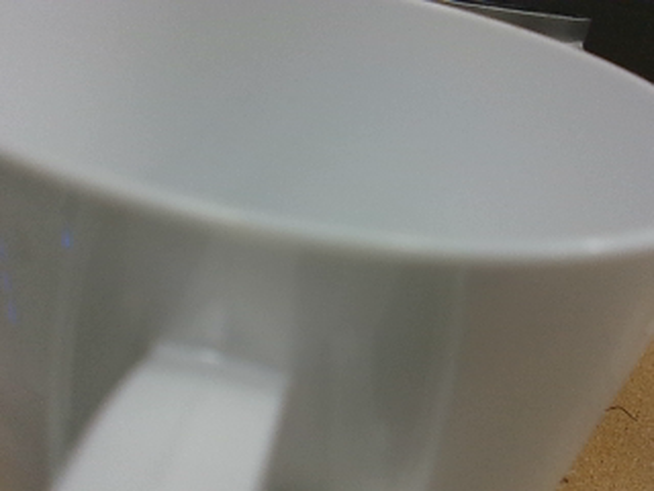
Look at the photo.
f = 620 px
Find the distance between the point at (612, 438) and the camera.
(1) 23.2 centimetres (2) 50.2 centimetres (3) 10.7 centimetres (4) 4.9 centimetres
2
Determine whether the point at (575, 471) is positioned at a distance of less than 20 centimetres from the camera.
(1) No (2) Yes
1
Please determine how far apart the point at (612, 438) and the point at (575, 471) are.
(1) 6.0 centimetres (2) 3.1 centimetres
1
